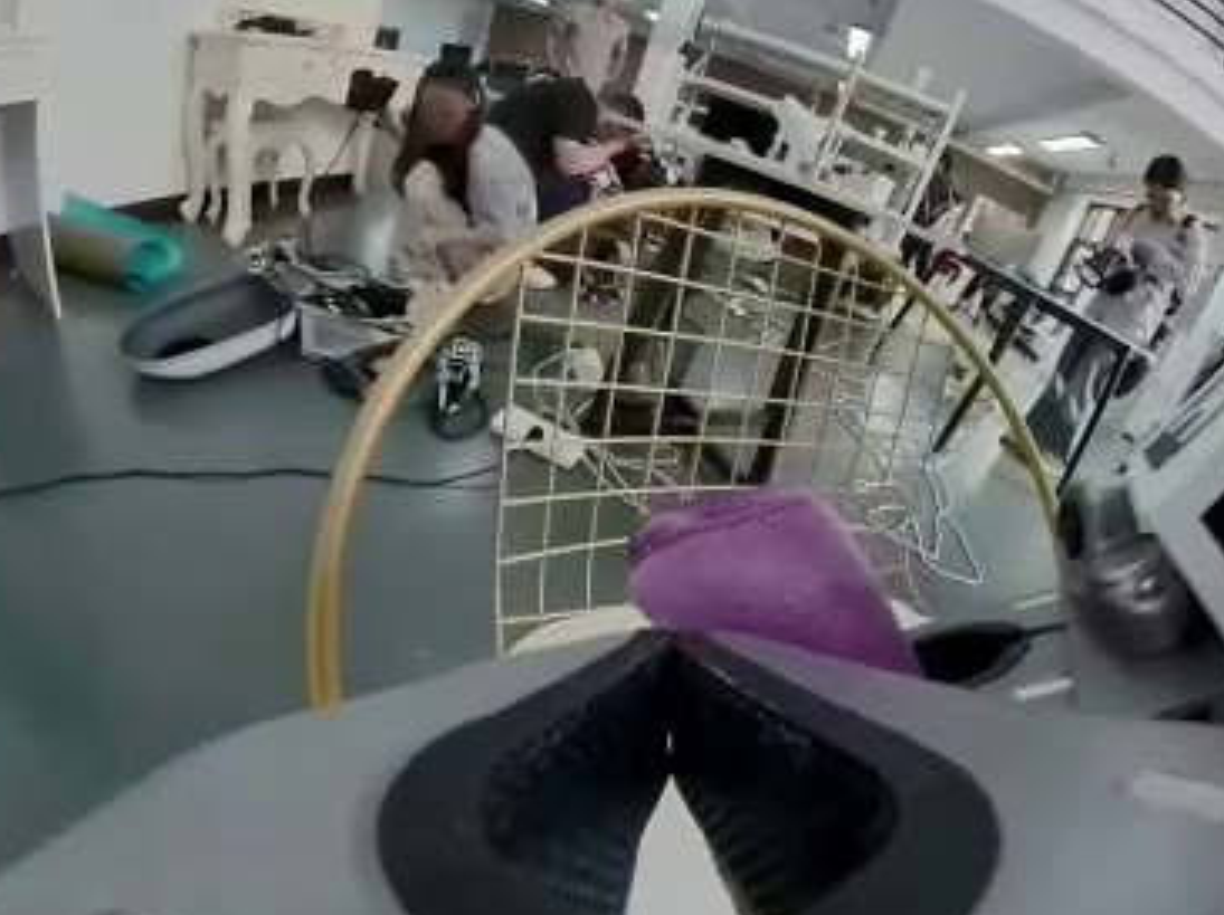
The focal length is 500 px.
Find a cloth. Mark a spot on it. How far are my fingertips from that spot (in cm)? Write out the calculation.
Where the fingertips would meet: at (691, 622), depth: about 11.0 cm
Cloth: at (769, 578), depth: about 15.1 cm
Forward = object depth - fingertip depth = 15.1 - 11.0 = 4.1 cm
Right of the fingertips: about 2.7 cm
Down from the fingertips: about 0.6 cm
Distance = sqrt(forward^2 + right^2 + down^2) = sqrt(4.1^2 + 2.7^2 + 0.6^2) = 4.9 cm
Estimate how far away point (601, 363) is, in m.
1.53
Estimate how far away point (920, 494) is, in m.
1.49
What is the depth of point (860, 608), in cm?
14.1
